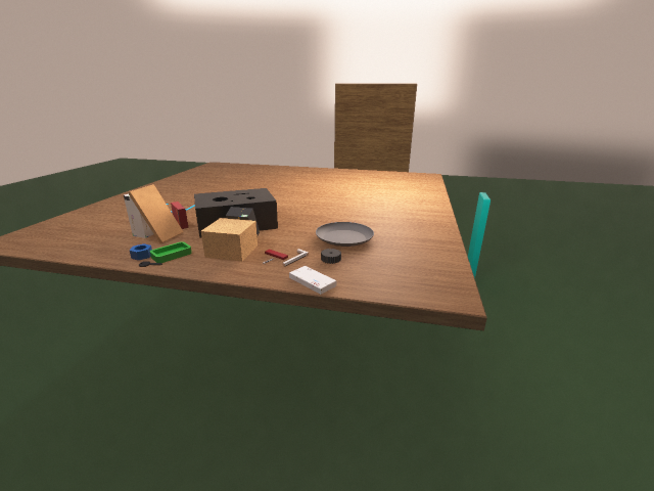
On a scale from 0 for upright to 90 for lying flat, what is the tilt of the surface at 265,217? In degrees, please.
Roughly 0 deg
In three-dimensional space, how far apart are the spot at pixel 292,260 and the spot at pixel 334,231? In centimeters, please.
Roughly 19.6 centimeters
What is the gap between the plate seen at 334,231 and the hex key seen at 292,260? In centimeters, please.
Roughly 5.6 centimeters
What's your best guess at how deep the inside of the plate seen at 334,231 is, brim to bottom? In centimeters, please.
Roughly 1.6 centimeters
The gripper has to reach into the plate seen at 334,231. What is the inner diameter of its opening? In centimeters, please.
Roughly 14.1 centimeters
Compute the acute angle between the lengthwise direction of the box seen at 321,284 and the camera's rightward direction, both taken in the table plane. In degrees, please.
Roughly 44 deg
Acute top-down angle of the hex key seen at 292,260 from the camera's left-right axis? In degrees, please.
Roughly 51 deg
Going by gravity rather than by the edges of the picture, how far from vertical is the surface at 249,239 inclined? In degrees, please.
Roughly 0 deg
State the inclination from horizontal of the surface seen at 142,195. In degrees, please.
Roughly 60 deg
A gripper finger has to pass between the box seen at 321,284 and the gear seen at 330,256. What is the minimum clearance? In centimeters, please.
Roughly 5.4 centimeters
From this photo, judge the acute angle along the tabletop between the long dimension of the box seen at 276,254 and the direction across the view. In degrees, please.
Roughly 35 deg
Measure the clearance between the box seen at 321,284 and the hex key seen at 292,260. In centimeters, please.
Roughly 4.2 centimeters
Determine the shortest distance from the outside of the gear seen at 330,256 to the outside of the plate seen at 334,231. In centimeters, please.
Roughly 2.6 centimeters
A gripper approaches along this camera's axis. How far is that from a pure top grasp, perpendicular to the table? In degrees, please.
Roughly 66 deg
